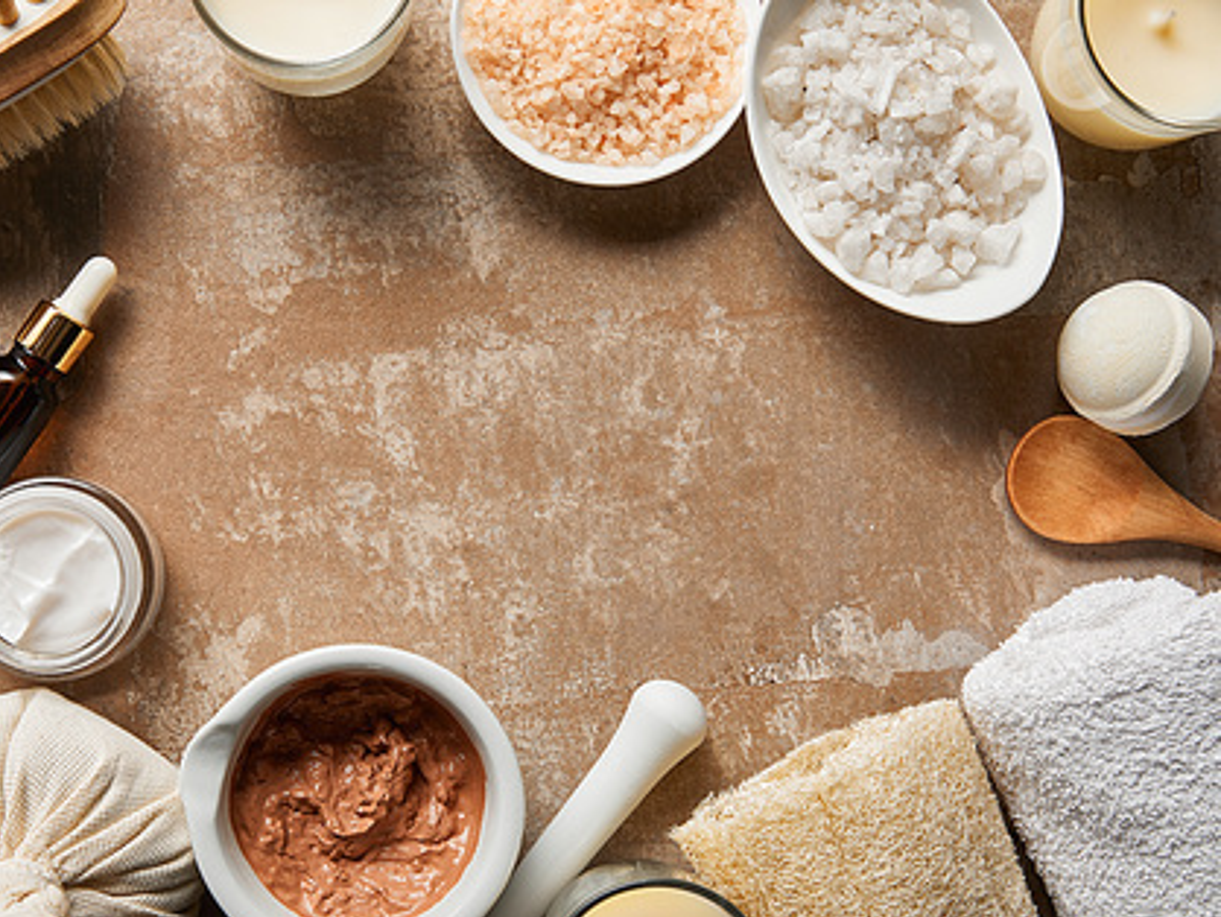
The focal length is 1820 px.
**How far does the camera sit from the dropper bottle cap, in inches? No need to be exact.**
~23 in.

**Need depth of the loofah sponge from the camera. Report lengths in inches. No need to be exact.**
~22 in.

